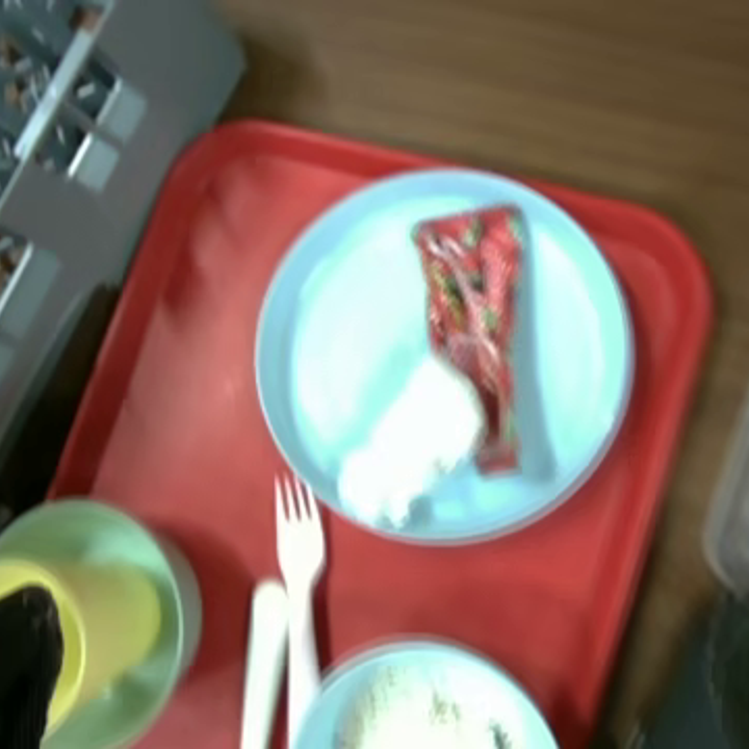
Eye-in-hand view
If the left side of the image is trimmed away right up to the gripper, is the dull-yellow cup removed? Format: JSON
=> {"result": "yes"}
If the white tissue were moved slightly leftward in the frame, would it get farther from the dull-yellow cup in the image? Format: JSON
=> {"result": "no"}
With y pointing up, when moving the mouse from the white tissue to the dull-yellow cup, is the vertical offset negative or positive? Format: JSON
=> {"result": "negative"}
